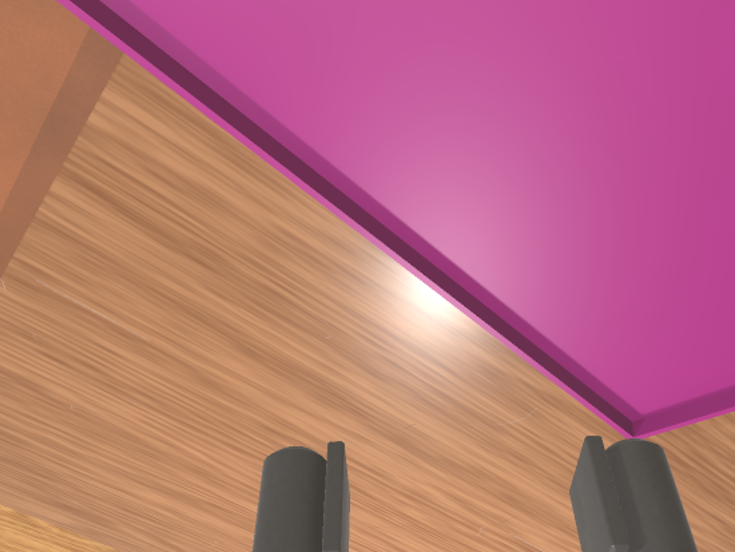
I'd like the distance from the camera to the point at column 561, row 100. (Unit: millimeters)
194 millimeters

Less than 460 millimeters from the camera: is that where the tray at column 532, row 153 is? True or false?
true

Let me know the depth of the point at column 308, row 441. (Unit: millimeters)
366 millimeters

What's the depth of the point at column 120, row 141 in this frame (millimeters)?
236 millimeters

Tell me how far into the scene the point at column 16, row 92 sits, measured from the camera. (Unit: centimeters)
22.8 centimeters

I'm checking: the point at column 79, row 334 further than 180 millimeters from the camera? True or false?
true

